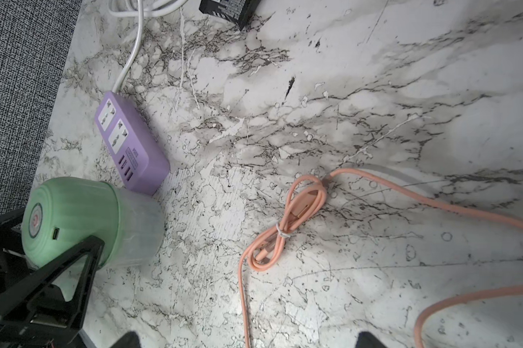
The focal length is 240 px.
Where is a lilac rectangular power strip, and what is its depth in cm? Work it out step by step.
Position in the image: (140, 161)
Opposite edges: (109, 153), (150, 133)
Span in pixels = sqrt((150 - 109)^2 + (153 - 133)^2) = 46 px
Real span ≈ 6.0 cm
Distance = focal length * real span / span in pixels = 240 * 6.0 / 46 = 31.3 cm
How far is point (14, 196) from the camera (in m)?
0.578
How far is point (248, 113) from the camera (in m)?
0.252
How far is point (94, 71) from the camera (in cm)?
45.5
